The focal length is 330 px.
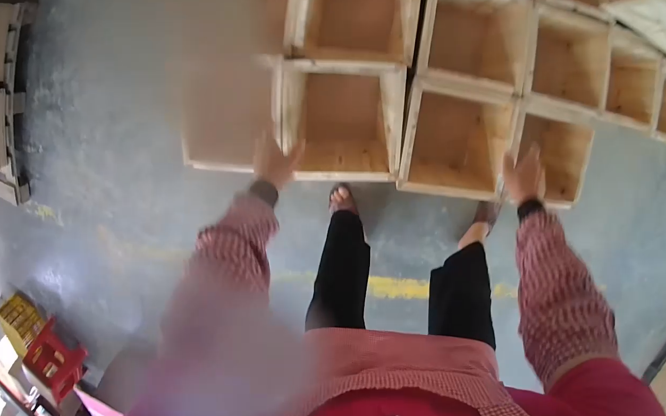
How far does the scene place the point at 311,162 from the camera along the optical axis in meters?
0.724

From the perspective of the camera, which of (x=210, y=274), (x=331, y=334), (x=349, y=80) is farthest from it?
(x=349, y=80)

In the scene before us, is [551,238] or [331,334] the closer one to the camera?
[551,238]

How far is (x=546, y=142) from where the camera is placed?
802 mm

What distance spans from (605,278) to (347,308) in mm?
1495

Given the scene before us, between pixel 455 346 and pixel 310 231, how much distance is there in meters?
0.651

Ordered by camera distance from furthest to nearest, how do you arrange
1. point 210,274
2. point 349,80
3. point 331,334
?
point 349,80, point 331,334, point 210,274

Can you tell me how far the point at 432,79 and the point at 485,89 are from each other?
123 millimetres

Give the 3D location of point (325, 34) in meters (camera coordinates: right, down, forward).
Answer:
(-0.035, -0.448, 0.775)

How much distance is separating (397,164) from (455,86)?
0.677 feet

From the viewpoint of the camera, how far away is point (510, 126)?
619 millimetres

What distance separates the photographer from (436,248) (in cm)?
115.7

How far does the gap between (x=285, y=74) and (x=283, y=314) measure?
0.872 meters

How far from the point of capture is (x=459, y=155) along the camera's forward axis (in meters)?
0.853

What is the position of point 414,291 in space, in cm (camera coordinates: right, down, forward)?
(30.4, 32.7, 121.4)

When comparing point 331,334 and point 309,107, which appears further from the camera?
point 309,107

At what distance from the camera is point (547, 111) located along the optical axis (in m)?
0.587

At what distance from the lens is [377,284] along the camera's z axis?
1.252m

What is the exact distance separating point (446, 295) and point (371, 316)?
0.470 meters

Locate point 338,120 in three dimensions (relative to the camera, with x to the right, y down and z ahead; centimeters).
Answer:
(1.2, -22.2, 81.7)

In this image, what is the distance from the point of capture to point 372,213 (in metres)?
1.097

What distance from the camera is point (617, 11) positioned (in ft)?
1.520
